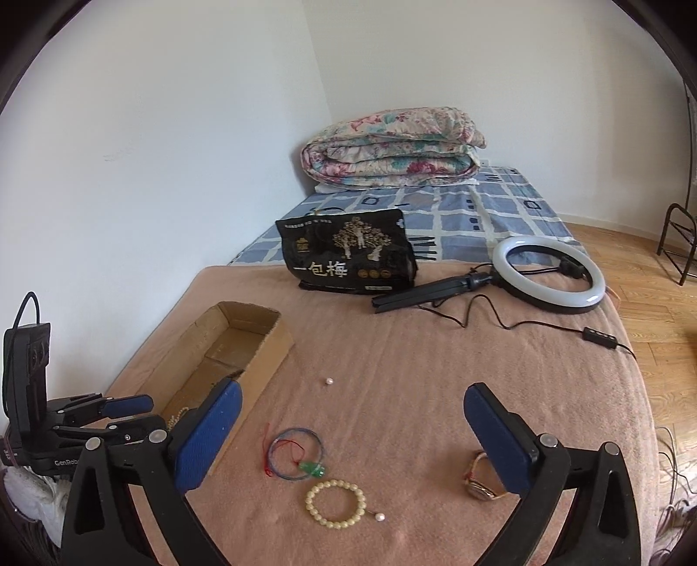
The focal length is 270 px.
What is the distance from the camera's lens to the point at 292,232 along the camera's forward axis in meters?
0.466

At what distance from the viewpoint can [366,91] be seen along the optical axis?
1.133m

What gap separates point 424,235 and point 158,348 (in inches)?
27.47

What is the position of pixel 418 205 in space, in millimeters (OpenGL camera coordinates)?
(225, 320, -824)

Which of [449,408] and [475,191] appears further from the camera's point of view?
[475,191]

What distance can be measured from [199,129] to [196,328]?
60.9 cm

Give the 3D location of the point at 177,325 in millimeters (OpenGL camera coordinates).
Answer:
(-403, -52, -529)

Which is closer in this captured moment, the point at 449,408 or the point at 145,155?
the point at 449,408

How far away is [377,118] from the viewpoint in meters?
0.855

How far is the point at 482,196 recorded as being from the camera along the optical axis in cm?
80.2

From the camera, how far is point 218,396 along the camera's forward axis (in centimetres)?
8.9

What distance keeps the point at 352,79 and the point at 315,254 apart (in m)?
1.314

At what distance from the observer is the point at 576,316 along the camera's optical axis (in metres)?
0.329

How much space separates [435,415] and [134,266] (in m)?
0.685

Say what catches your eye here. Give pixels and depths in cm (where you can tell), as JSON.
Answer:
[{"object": "loose pearl", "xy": [329, 381], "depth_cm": 34.7}, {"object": "cream bead bracelet", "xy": [336, 503]}, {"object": "watch", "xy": [477, 481], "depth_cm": 20.3}, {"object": "folded floral quilt", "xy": [392, 148], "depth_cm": 91.2}]

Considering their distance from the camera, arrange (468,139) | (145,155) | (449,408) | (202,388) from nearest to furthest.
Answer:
1. (449,408)
2. (202,388)
3. (145,155)
4. (468,139)

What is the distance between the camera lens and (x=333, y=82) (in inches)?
44.75

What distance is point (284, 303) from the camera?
1.688ft
